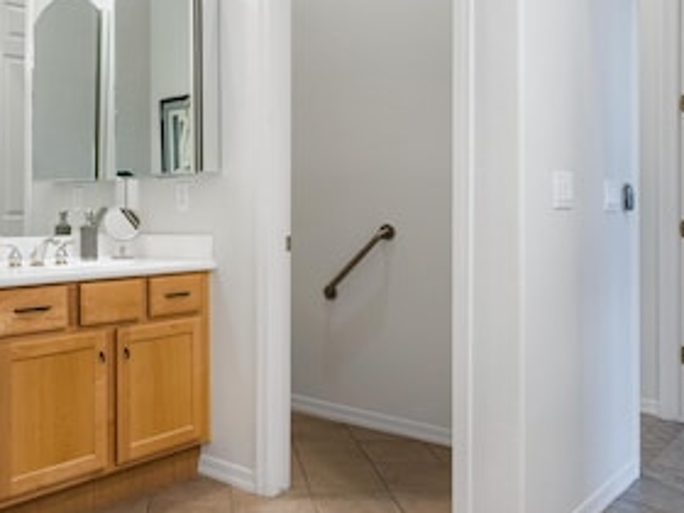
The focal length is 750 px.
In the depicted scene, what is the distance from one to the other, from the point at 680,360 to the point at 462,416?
210 centimetres

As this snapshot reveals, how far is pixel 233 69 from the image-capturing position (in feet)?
8.89

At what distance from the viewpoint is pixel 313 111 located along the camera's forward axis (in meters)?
3.80

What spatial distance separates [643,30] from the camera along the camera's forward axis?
3964mm

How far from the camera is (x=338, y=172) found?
3758mm

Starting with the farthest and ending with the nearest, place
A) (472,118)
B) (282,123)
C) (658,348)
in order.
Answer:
(658,348), (282,123), (472,118)

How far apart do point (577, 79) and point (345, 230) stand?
5.09 ft

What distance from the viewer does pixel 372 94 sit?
3607 millimetres

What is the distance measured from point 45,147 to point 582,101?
6.20ft

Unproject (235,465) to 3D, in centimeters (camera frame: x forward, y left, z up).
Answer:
(282, 41, -77)

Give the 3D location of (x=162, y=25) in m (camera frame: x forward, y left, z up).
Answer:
(2.80, 0.71, 0.90)

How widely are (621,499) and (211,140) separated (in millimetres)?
1954

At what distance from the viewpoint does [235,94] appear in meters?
2.71

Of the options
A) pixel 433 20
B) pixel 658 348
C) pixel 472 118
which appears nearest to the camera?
pixel 472 118

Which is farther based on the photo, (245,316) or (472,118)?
(245,316)

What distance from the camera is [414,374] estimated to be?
356 centimetres

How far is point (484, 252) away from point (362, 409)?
1.73 m

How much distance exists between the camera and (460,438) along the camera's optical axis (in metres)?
2.27

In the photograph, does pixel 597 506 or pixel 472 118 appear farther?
pixel 597 506

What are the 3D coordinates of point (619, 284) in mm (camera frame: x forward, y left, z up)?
(2871, -966, -89)

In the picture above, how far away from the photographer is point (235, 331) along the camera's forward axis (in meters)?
2.79

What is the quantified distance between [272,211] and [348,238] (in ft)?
3.63

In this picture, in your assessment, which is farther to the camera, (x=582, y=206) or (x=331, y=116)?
(x=331, y=116)
